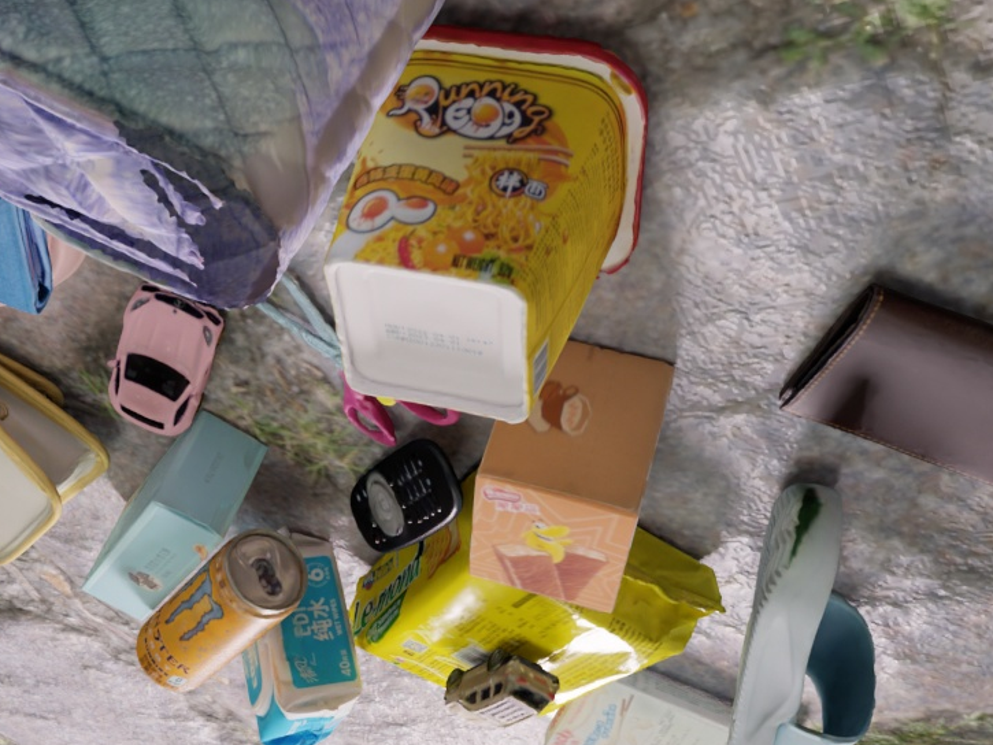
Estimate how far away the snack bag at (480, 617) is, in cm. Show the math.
Edges: (382, 555), (682, 650)
Actual size across the view ≈ 19.8 cm
Apparent size = √((682 − 382)² + (650 − 555)²) = 315 px
Focal length ≈ 1260 px
Depth = focal length × actual size / apparent size = 1260 × 19.8 / 315 = 79.2 cm
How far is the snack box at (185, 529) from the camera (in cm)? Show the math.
Edges: (234, 425), (121, 612)
Actual size across the view ≈ 14.3 cm
Apparent size = √((234 − 121)² + (612 − 425)²) = 218 px
Depth = focal length × actual size / apparent size = 1260 × 14.3 / 218 = 82.7 cm
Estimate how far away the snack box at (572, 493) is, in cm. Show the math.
Edges: (595, 344), (533, 593)
Actual size across the view ≈ 12.8 cm
Apparent size = √((595 − 533)² + (593 − 344)²) = 257 px
Depth = focal length × actual size / apparent size = 1260 × 12.8 / 257 = 62.8 cm
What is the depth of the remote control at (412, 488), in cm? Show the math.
Edges: (356, 525), (453, 469)
Actual size across the view ≈ 6.5 cm
Apparent size = √((453 − 356)² + (525 − 469)²) = 112 px
Depth = focal length × actual size / apparent size = 1260 × 6.5 / 112 = 73.1 cm
